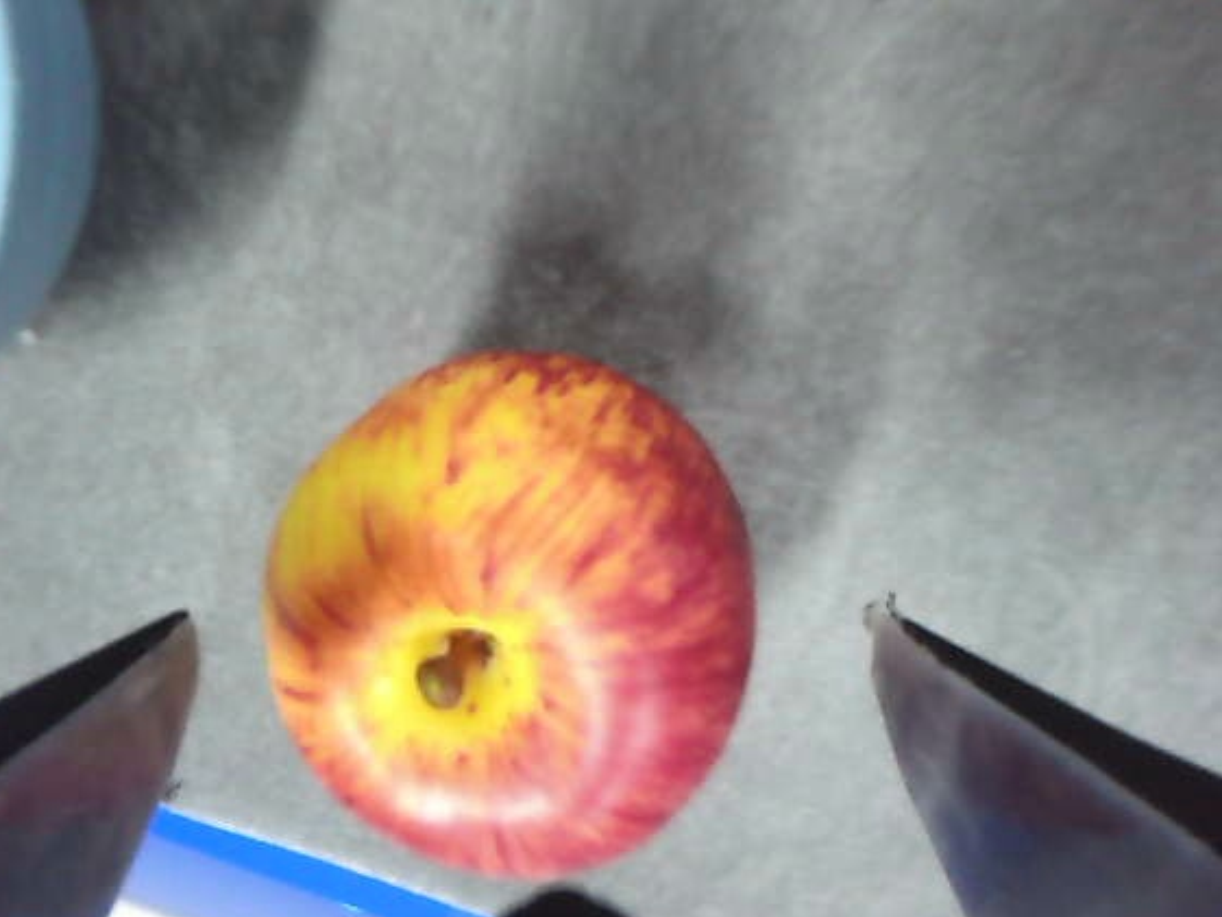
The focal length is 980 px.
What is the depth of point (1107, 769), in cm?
9.1
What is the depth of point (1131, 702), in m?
0.185
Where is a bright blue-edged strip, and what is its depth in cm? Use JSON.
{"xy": [423, 913], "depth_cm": 21.6}
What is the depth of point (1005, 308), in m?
0.172
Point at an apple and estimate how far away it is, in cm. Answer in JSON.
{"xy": [510, 576], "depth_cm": 11.9}
